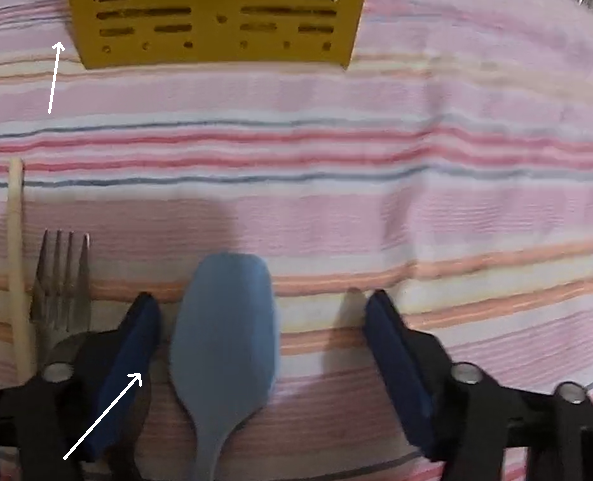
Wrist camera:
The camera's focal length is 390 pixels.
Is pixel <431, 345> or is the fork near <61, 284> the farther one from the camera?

fork near <61, 284>

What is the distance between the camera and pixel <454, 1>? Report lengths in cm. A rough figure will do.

27

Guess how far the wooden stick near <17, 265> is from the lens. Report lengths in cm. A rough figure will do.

12

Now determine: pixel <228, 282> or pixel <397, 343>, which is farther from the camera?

pixel <228, 282>

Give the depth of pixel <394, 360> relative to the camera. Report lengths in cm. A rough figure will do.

9

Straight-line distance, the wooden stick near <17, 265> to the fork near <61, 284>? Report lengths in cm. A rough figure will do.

2

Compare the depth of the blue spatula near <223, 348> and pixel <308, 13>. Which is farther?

pixel <308, 13>

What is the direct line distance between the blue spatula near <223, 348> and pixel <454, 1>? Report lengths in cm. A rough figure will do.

32

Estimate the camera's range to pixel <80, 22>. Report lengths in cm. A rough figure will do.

15

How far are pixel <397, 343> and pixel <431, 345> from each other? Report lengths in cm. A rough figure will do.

1

